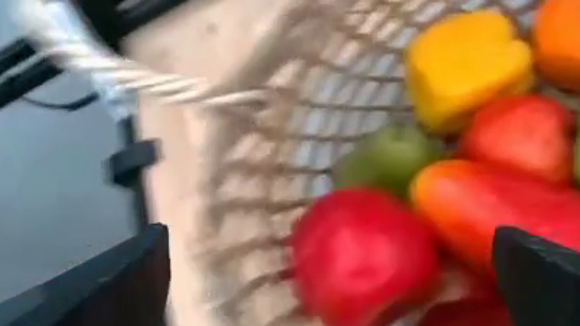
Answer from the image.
> Pulling a string tight with the green pear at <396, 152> as the anchor and the red apple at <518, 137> as the far end, which way does it stretch in the image, right or left?
Right.
> A caption banner slides in from one edge of the photo. From which edge, bottom or top, must it come to cover the red apple before the yellow pepper at <466, 58>?
Bottom.
> Suppose the yellow pepper at <466, 58> gets bumped rightward in the photo. Does that move it toward the centre?
No.
> Setting something down next to the red apple but not between the green pear and the red apple, which side of the red apple should it go, left or right?
Right.
